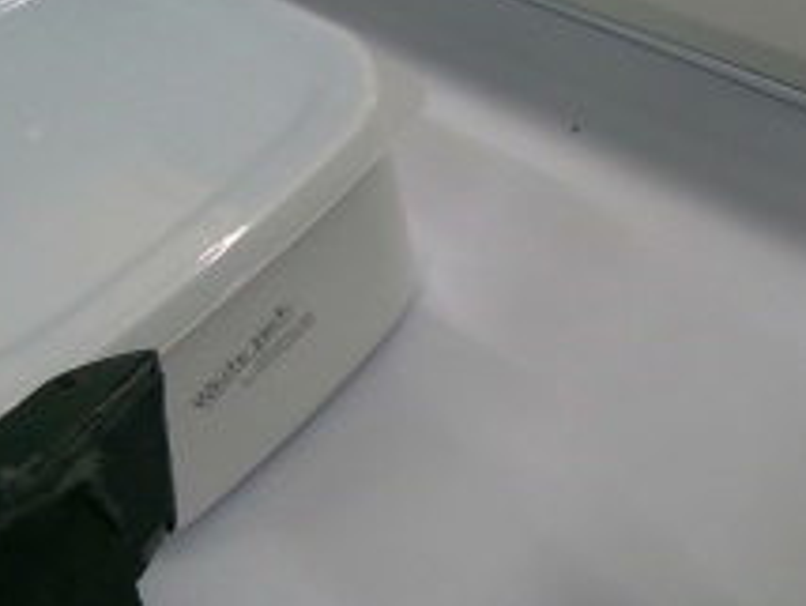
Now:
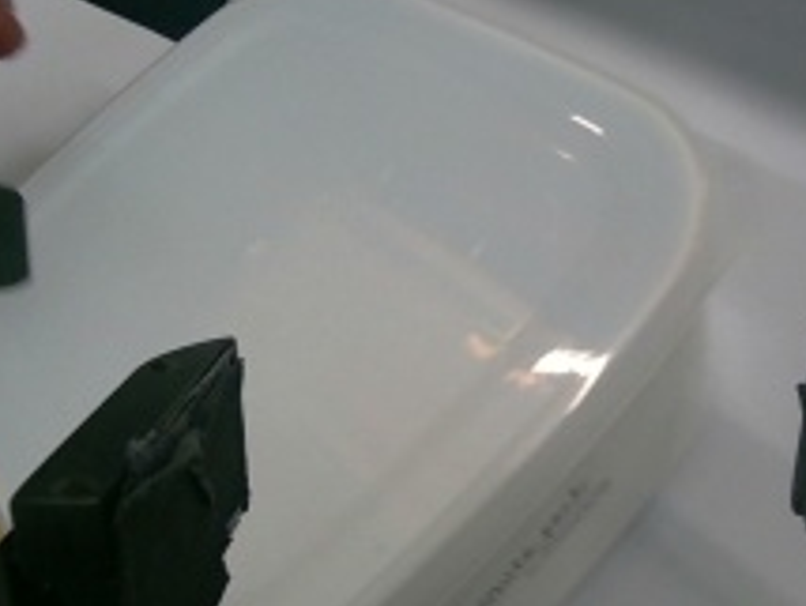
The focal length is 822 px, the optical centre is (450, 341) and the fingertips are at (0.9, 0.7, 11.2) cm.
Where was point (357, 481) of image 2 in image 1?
[87, 280]
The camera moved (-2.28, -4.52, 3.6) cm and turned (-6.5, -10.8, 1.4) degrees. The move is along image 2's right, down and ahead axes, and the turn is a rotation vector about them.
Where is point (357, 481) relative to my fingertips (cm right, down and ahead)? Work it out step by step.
Same point in image 1: (87, 280)
Lens distortion: small
Corrected for the turn = (87, 280) rotated by (6.5, 10.8, -1.4) degrees = (254, 198)
Disparity in y = 198 − 481 = -283 px
Pixels from centre = 198 − 341 = -143 px
Depth = (focal length × move down − pixels from centre × move ahead) ÷ disparity = (822 × (-4.52) − (-143) × 3.6) ÷ (-283) = (-3715.44 − (-514.8)) ÷ (-283) = -3200.64 ÷ (-283) = 11.3 cm
Right of the camera = (x − centre x) × depth ÷ focal length = (357 − 450) × 11.3 ÷ 822 = -1.3 cm
Down from the camera = (y − centre y) × depth ÷ focal length = (481 − 341) × 11.3 ÷ 822 = 1.9 cm
Offset = (right, down, depth) − fingertips = (-1.3, 1.9, 11.3) − (0.9, 0.7, 11.2) = (-2.2, 1.2, 0.1) cm
Is that point where the fingertips would close? maybe
